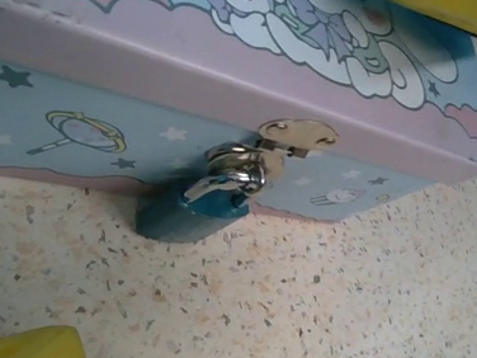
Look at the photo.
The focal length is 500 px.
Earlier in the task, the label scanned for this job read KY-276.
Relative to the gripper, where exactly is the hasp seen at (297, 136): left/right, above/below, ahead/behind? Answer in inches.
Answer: left 0.1 inches, up 1.0 inches, forward 1.7 inches
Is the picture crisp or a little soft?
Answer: A little soft and grainy
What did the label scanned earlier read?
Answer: KY-276
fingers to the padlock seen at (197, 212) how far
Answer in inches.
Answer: 2.2 inches
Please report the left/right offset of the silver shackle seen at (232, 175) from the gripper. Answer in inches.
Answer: left 0.7 inches
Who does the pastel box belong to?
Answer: Can't tell from the photo
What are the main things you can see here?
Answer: A decorated box, a padlock, a metal latch, a speckled surface
